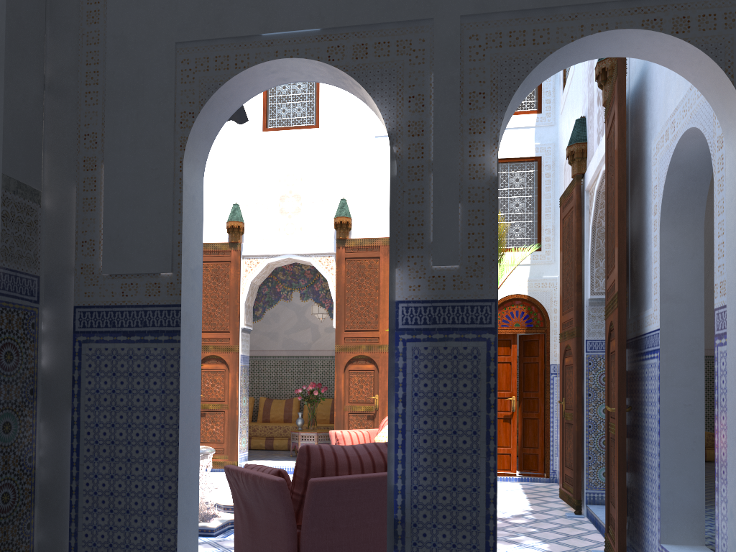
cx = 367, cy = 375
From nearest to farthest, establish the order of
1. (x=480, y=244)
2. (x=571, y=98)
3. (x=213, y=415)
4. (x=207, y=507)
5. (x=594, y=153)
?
(x=480, y=244) < (x=594, y=153) < (x=207, y=507) < (x=571, y=98) < (x=213, y=415)

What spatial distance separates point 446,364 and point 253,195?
5.59m

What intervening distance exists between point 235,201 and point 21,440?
5340mm

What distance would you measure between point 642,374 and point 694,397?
35cm

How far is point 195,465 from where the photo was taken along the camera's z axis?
2.05m

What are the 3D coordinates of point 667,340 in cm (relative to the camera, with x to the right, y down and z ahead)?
(130, -15, 273)

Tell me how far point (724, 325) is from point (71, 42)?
7.92 ft

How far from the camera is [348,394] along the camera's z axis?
666cm

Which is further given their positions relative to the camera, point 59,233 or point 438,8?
point 59,233

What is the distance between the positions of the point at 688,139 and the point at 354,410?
459cm

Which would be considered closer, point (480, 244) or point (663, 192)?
point (480, 244)

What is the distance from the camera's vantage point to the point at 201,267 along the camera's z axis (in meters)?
2.09

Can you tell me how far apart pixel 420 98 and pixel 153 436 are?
1401 millimetres

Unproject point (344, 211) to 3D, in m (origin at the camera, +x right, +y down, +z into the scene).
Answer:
(-0.25, -1.73, 6.67)

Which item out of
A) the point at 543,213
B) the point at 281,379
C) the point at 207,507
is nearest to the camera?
the point at 207,507

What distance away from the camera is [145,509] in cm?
211

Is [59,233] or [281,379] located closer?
[59,233]

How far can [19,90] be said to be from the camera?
210cm

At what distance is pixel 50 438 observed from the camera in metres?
2.19

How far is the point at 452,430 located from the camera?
6.36ft

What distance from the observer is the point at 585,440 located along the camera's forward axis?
4590mm

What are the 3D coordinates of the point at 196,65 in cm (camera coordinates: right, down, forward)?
(-58, -104, 212)

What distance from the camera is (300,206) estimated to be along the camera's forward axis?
6.86 m
